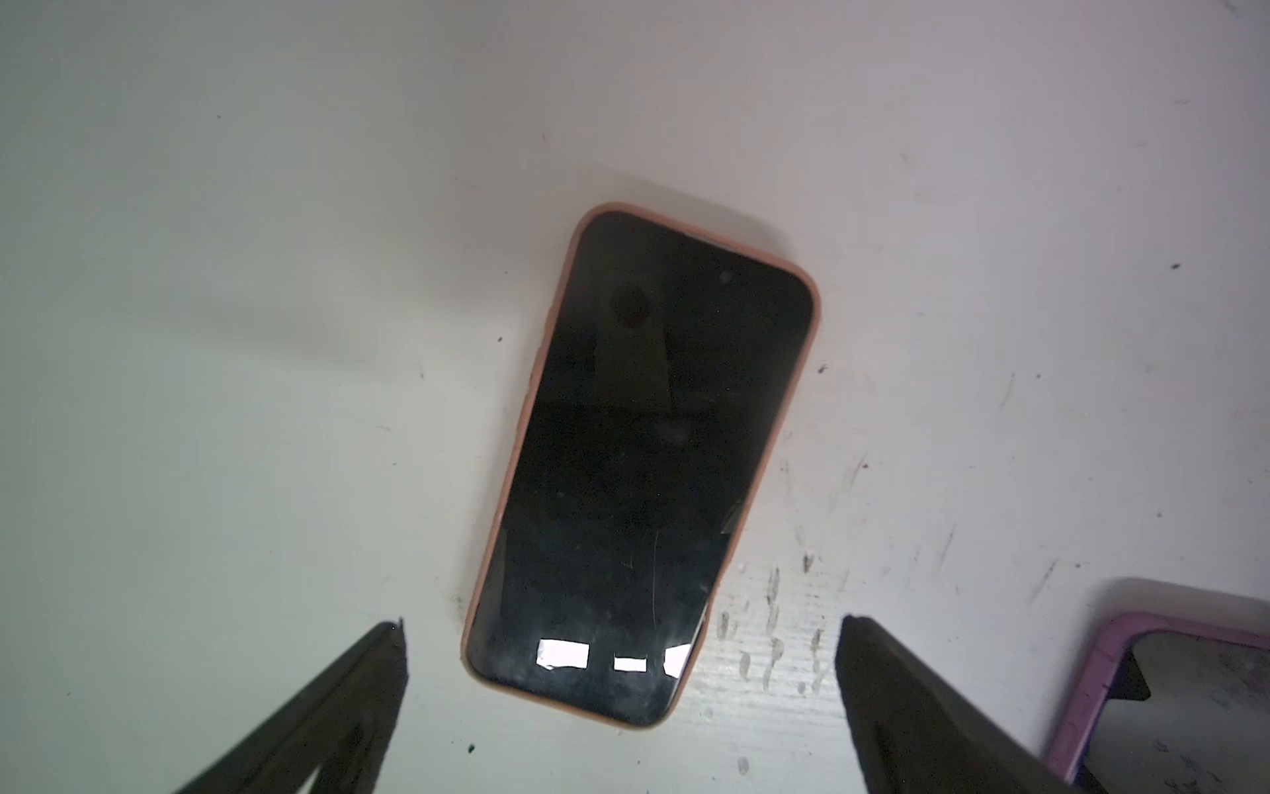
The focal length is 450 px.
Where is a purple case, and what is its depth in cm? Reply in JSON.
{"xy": [1100, 680], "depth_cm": 14.9}
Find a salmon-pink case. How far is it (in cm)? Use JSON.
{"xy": [497, 523], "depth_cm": 14.0}
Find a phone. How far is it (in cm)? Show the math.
Location: (645, 467)
Opposite edges: (554, 705), (710, 235)
Apparent size = √((710 - 554)² + (705 - 235)²) = 495 px
True size ≈ 14.9 cm
Depth = focal length · true size / apparent size = 450 · 14.9 / 495 = 13.5 cm
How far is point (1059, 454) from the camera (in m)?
0.14
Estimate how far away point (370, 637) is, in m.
0.09
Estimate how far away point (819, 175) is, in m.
0.13
